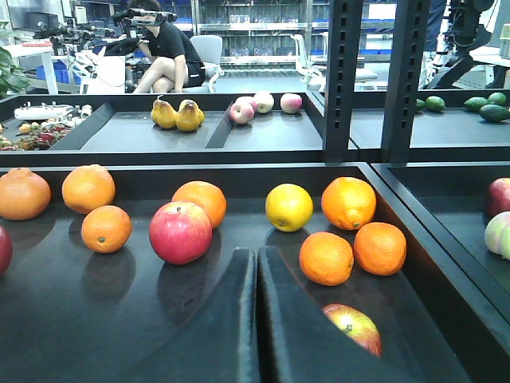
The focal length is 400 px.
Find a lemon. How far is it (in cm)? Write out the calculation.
Location: (289, 203)
Opposite edges: (272, 190), (305, 224)
Span in pixels = √((305 − 272)² + (224 − 190)²) = 47 px
Actual span ≈ 8.3 cm
Depth = focal length × actual span / span in pixels = 400 × 8.3 / 47 = 70.6 cm
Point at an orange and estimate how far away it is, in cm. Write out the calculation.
Location: (25, 191)
Opposite edges: (25, 167), (25, 219)
Span in pixels = 219 − 167 = 52 px
Actual span ≈ 9.6 cm
Depth = focal length × actual span / span in pixels = 400 × 9.6 / 52 = 73.8 cm
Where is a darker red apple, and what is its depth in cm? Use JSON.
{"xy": [498, 191], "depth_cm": 71.6}
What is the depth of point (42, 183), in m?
0.771
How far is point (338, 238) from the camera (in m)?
0.556
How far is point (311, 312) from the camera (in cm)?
8.3
